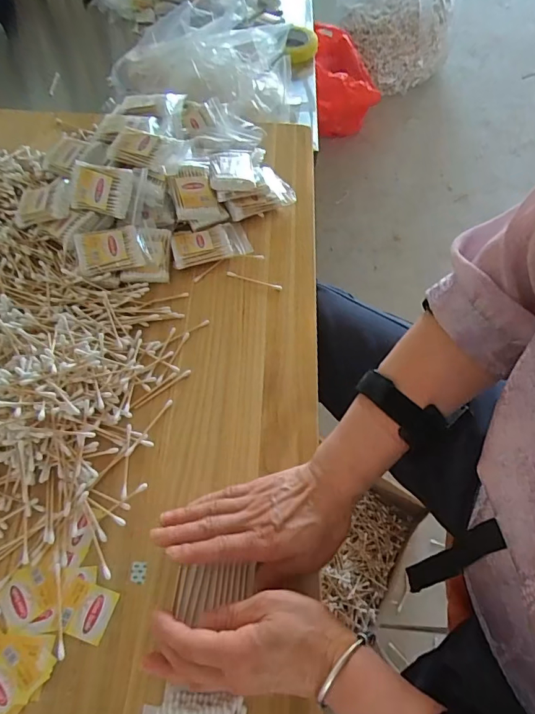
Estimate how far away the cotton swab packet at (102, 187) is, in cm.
55.2
